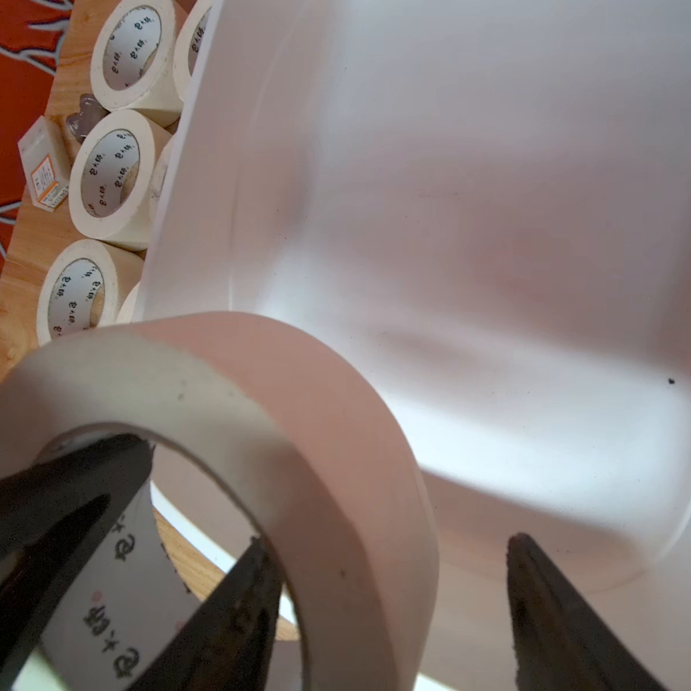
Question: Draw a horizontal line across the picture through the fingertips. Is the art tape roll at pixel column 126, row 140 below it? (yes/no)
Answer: No

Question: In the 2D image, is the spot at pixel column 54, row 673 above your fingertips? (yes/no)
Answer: No

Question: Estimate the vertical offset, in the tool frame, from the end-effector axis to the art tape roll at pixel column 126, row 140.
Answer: Up 3.1 inches

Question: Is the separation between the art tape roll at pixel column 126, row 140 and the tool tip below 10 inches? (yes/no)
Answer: No

